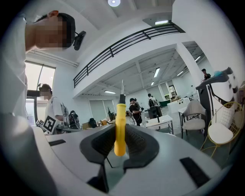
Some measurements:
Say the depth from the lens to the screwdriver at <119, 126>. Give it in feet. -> ~0.3 feet
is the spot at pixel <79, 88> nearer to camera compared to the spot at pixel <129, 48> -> nope
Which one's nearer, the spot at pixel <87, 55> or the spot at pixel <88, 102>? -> the spot at pixel <87, 55>
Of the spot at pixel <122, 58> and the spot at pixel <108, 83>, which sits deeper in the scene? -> the spot at pixel <108, 83>
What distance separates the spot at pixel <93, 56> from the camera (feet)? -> ~8.4 feet
